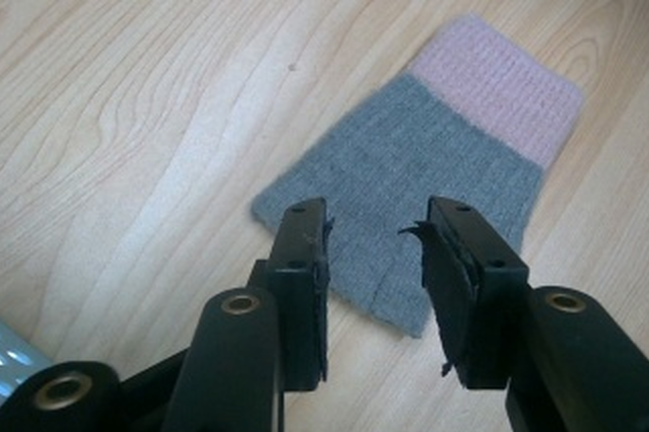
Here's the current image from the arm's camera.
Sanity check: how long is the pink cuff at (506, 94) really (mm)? 87 mm
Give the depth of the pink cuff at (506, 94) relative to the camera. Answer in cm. 23 cm
